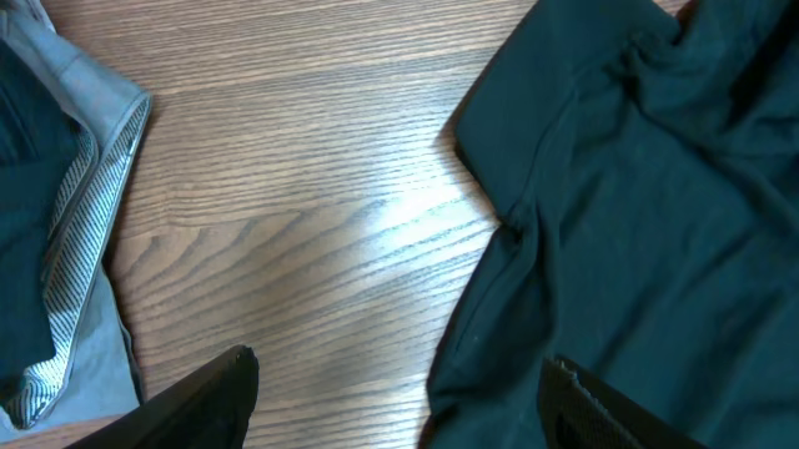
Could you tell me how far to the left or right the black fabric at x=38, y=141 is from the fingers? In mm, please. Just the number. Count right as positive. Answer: -158
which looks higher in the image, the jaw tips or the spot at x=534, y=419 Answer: the jaw tips
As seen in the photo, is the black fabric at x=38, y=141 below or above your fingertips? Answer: above
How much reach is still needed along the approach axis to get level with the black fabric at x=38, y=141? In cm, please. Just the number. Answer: 10.2
